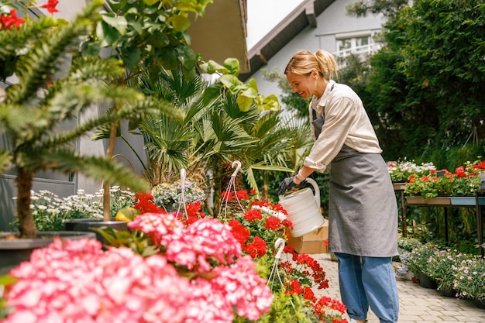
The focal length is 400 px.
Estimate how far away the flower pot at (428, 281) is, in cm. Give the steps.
Edges: (419, 283), (436, 283)
True size ≈ 19.2 cm
Size in the image = 436 - 419 = 17 px
Depth = focal length * true size / size in the image = 400 * 19.2 / 17 = 451.8 cm
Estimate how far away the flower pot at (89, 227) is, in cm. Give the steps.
Edges: (64, 228), (127, 228)
True size ≈ 22.5 cm
Size in the image = 127 - 64 = 63 px
Depth = focal length * true size / size in the image = 400 * 22.5 / 63 = 142.9 cm
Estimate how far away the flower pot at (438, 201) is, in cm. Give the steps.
Edges: (425, 201), (450, 201)
True size ≈ 29.2 cm
Size in the image = 450 - 425 = 25 px
Depth = focal length * true size / size in the image = 400 * 29.2 / 25 = 467.2 cm
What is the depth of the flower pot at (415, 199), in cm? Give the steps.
Edges: (405, 200), (425, 200)
True size ≈ 24.0 cm
Size in the image = 425 - 405 = 20 px
Depth = focal length * true size / size in the image = 400 * 24.0 / 20 = 480.0 cm
